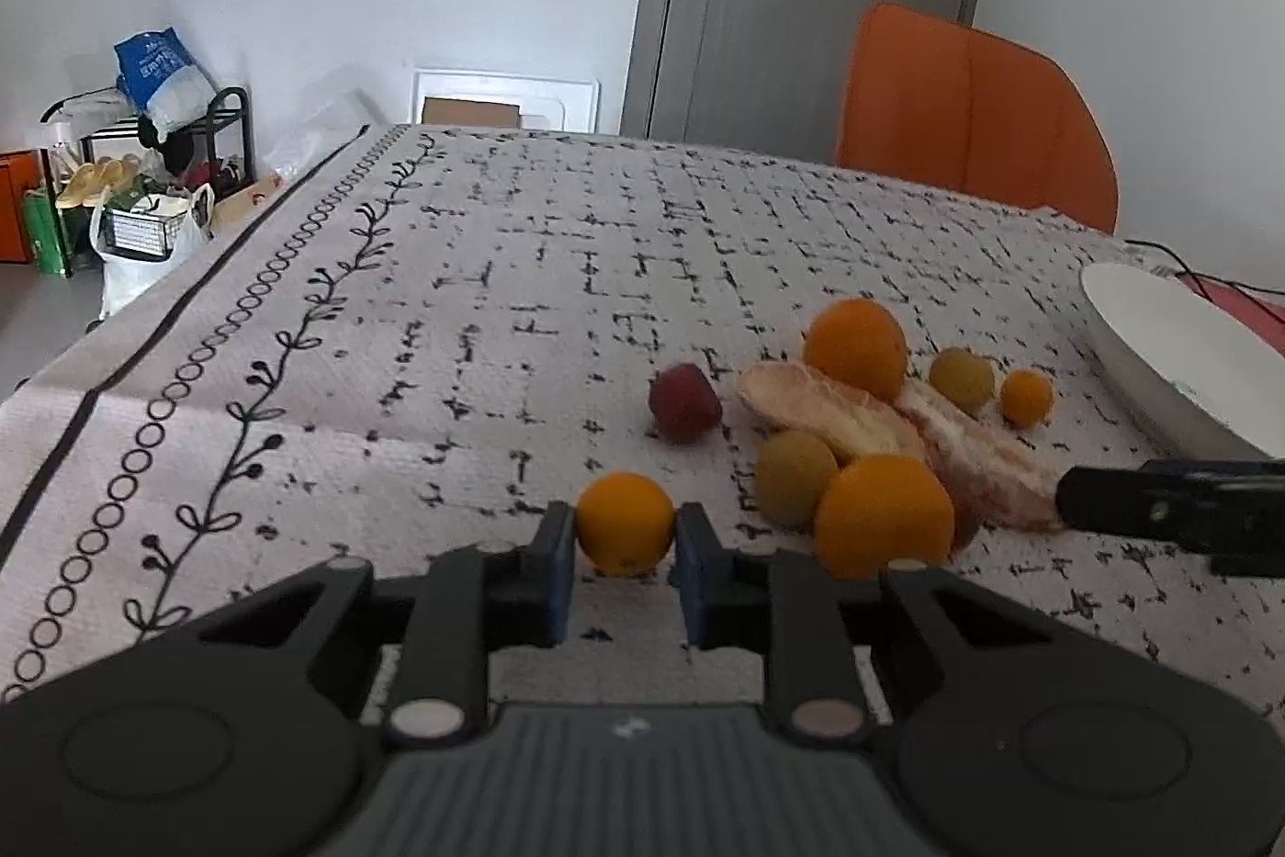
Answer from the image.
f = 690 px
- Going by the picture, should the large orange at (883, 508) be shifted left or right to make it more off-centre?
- right
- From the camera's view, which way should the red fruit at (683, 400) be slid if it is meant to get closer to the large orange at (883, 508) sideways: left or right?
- right
